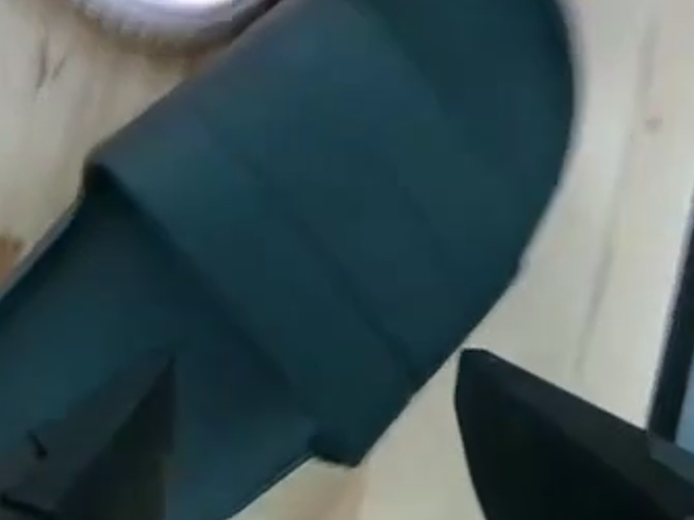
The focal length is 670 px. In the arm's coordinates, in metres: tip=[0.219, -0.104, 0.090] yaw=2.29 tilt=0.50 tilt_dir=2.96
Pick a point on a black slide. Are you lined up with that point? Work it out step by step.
Black slide: at (286, 247)
Where the gripper would land: (201, 327)
Error right in the image ≈ 0.018 m
Error up in the image ≈ 0.021 m
Image right, in the arm's axes = (cos(yaw), sin(yaw)) = (cos(2.29), sin(2.29)) = (-0.659, 0.752)
Image up, in the arm's axes = (-sin(yaw), cos(yaw)) = (-0.752, -0.659)
Move = error right × image right + error up × image up = 0.018 × (-0.659, 0.752) + 0.021 × (-0.752, -0.659) = (-0.028, 0.000) m
Goal = tip + move = (0.219, -0.104) + (-0.028, 0.000) = (0.191, -0.104) m
Distance to move = √((-0.028)² + 0.000²) = 0.028 m
Lined up (within 0.02 m)? 0.028 ≥ 0.02, so no
